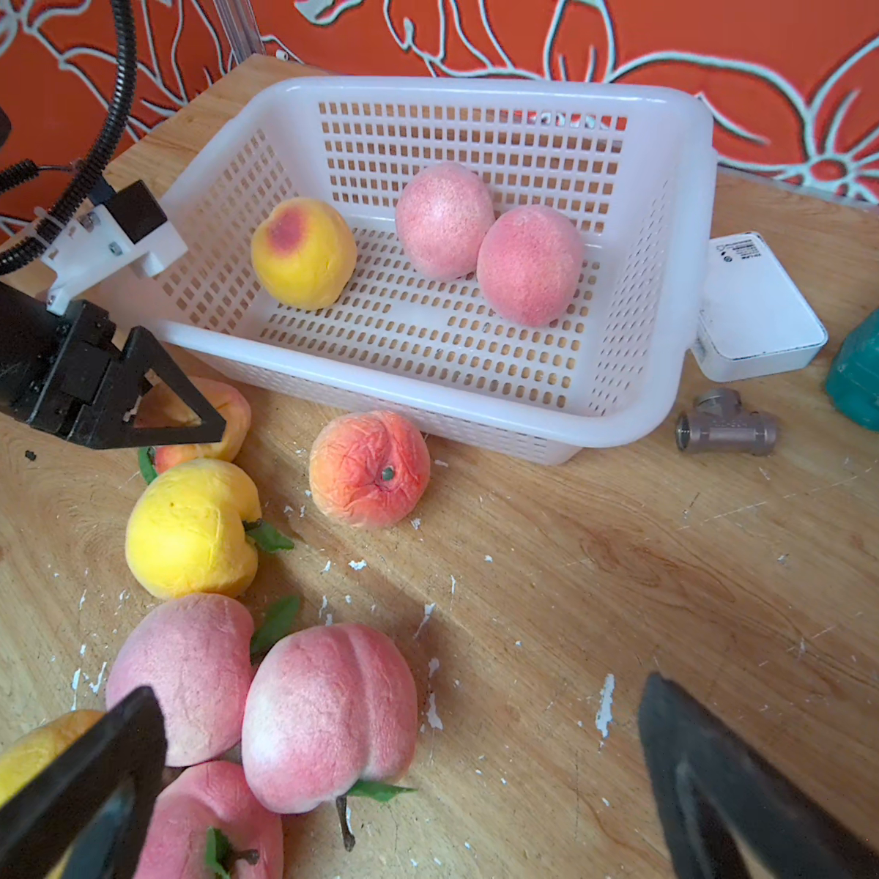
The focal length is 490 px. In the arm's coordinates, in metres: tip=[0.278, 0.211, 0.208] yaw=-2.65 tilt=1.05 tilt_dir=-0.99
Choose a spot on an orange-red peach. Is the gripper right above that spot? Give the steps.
Orange-red peach: at (236, 412)
Spot straight below the gripper: (463, 753)
Error right in the picture ≈ -0.148 m
Error up in the picture ≈ 0.192 m
Picture right, in the arm's axes = (cos(yaw), sin(yaw)) = (cos(-2.65), sin(-2.65)) = (-0.882, -0.472)
Picture up, in the arm's axes = (-sin(yaw), cos(yaw)) = (0.472, -0.882)
Move = error right · picture right + error up · picture up = -0.148 · (-0.882, -0.472) + 0.192 · (0.472, -0.882) = (0.221, -0.099) m
Goal = tip + move = (0.278, 0.211) + (0.221, -0.099) = (0.499, 0.112) m
Length of the move = √(0.221² + (-0.099)²) = 0.242 m
Lined up (within 0.02 m)? 0.242 ≥ 0.02, so no
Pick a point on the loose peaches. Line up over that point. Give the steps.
Loose peaches: at (189, 529)
Spot straight below the gripper: (463, 753)
Error right in the picture ≈ -0.140 m
Error up in the picture ≈ 0.096 m
Picture right, in the arm's axes = (cos(yaw), sin(yaw)) = (cos(-2.65), sin(-2.65)) = (-0.882, -0.472)
Picture up, in the arm's axes = (-sin(yaw), cos(yaw)) = (0.472, -0.882)
Move = error right · picture right + error up · picture up = -0.140 · (-0.882, -0.472) + 0.096 · (0.472, -0.882) = (0.169, -0.019) m
Goal = tip + move = (0.278, 0.211) + (0.169, -0.019) = (0.447, 0.192) m
Length of the move = √(0.169² + (-0.019)²) = 0.170 m
Lined up before the move (within 0.02 m)? 0.170 ≥ 0.02, so no
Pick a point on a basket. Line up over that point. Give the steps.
Basket: at (475, 89)
Spot straight below the gripper: (463, 753)
Error right in the picture ≈ 0.039 m
Error up in the picture ≈ 0.392 m
Picture right, in the arm's axes = (cos(yaw), sin(yaw)) = (cos(-2.65), sin(-2.65)) = (-0.882, -0.472)
Picture up, in the arm's axes = (-sin(yaw), cos(yaw)) = (0.472, -0.882)
Move = error right · picture right + error up · picture up = 0.039 · (-0.882, -0.472) + 0.392 · (0.472, -0.882) = (0.151, -0.364) m
Goal = tip + move = (0.278, 0.211) + (0.151, -0.364) = (0.429, -0.153) m
Length of the move = √(0.151² + (-0.364)²) = 0.394 m
Lined up before the move (within 0.02 m)? 0.394 ≥ 0.02, so no
